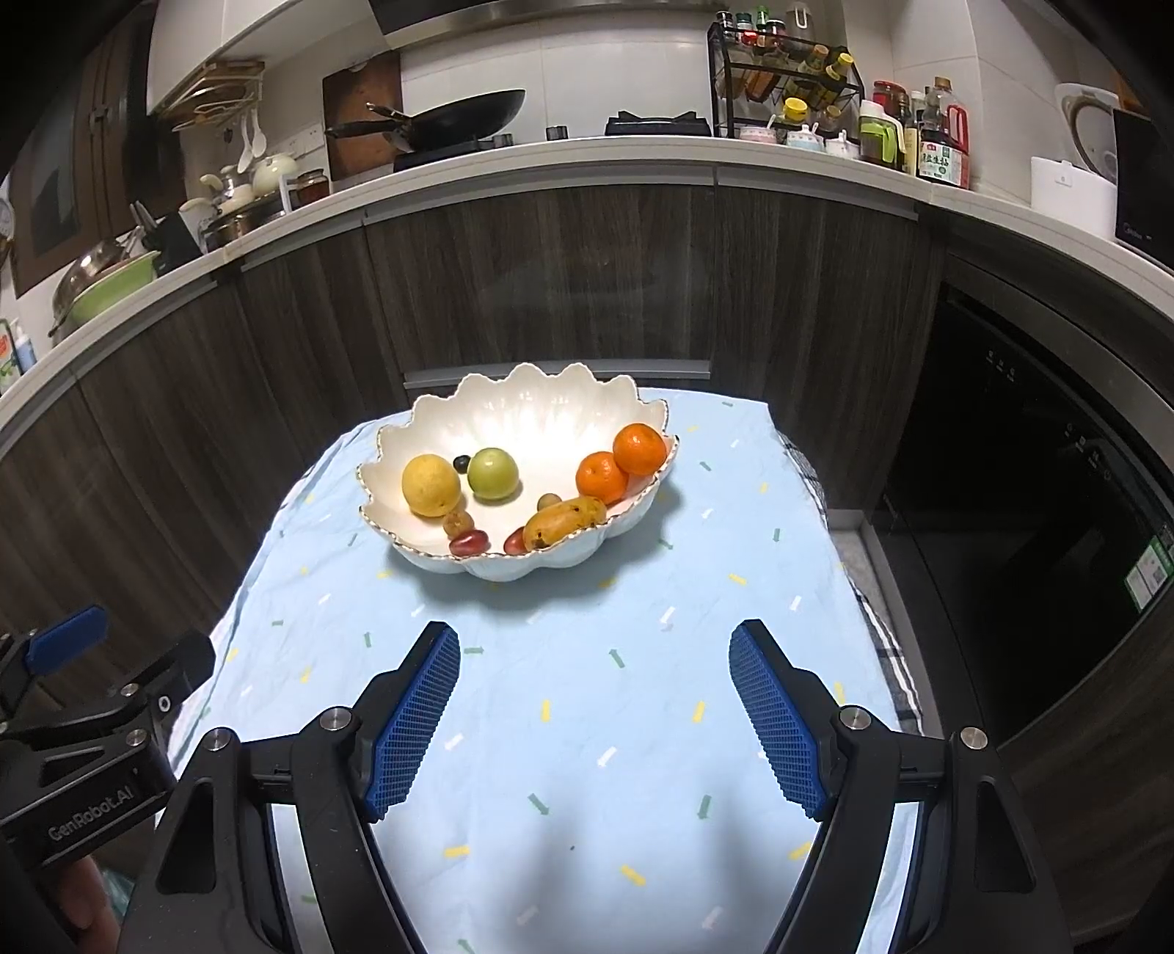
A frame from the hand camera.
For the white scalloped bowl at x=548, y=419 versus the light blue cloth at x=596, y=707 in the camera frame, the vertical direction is up.
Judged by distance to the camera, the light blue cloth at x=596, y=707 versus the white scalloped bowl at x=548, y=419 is closer.
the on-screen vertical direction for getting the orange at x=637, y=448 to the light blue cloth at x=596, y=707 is down
